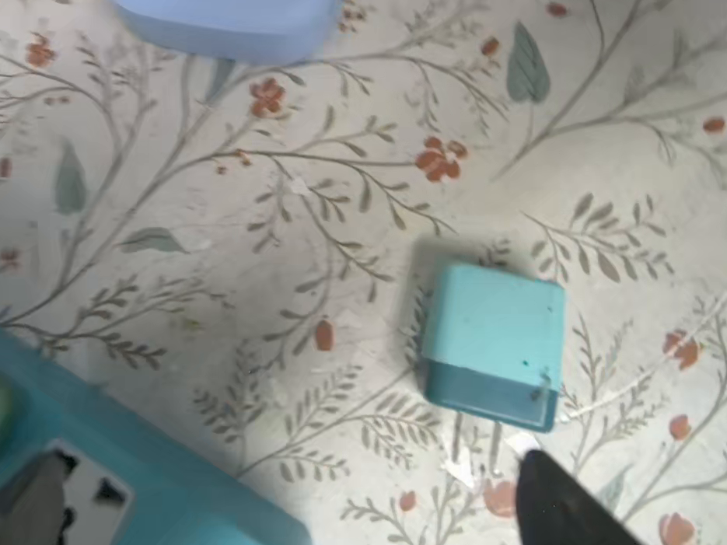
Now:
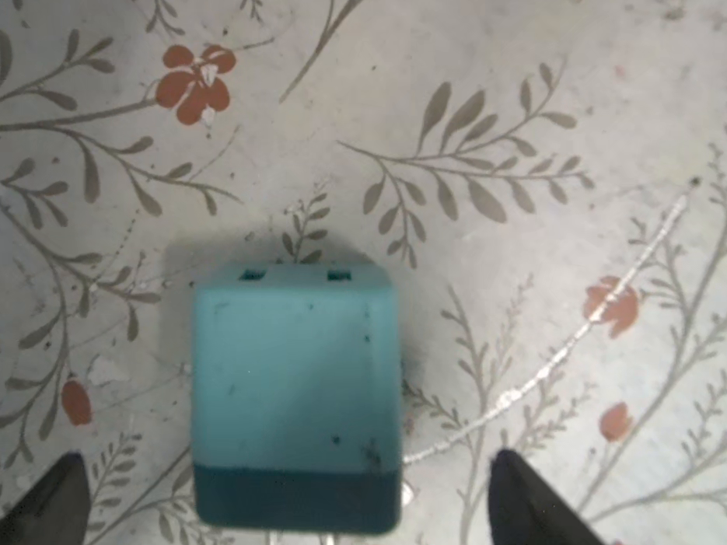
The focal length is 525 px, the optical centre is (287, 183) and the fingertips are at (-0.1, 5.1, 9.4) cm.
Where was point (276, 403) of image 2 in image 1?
[491, 334]
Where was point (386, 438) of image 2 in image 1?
[555, 369]
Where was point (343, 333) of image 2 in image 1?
[535, 303]
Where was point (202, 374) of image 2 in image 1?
[448, 308]
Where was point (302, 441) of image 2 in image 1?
[504, 359]
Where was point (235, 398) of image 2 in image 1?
[467, 325]
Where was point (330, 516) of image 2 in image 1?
[515, 410]
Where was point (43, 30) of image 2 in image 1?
[356, 111]
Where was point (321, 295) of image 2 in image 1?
[525, 280]
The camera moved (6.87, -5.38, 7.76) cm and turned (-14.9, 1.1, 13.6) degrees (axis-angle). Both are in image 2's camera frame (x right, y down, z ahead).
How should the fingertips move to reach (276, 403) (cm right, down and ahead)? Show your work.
Match in image 1: (491, 334)
Lens distortion: small
With the camera's turn undone = (491, 334) rotated by (14.9, -1.1, -13.6) degrees = (487, 146)
Shift in y = 146 − 403 = -257 px
Pixels from centre = 146 − 183 = -37 px
Depth = (focal length × move down − pixels from centre × move ahead) ÷ shift = (525 × (-5.38) − (-37) × 7.76) ÷ (-257) = (-2824.5 − (-287.12)) ÷ (-257) = -2537.38 ÷ (-257) = 9.9 cm
Right of the camera ≈ -0.2 cm
Down from the camera ≈ 3.9 cm
Offset = (right, down, depth) − fingertips = (-0.2, 3.9, 9.9) − (-0.1, 5.1, 9.4) = (-0.1, -1.2, 0.5) cm
Between the fingers? maybe
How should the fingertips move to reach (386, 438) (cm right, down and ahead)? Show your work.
Match in image 1: (555, 369)
Lens distortion: small
With the camera's turn undone = (555, 369) rotated by (14.9, -1.1, -13.6) degrees = (551, 163)
Shift in y = 163 − 438 = -275 px
Pixels from centre = 163 − 183 = -20 px
Depth = (focal length × move down − pixels from centre × move ahead) ÷ shift = (525 × (-5.38) − (-20) × 7.76) ÷ (-275) = (-2824.5 − (-155.2)) ÷ (-275) = -2669.3 ÷ (-275) = 9.7 cm
Right of the camera ≈ 1.8 cm
Down from the camera ≈ 4.4 cm
Offset = (right, down, depth) − fingertips = (1.8, 4.4, 9.7) − (-0.1, 5.1, 9.4) = (1.9, -0.7, 0.3) cm
Between the fingers? maybe
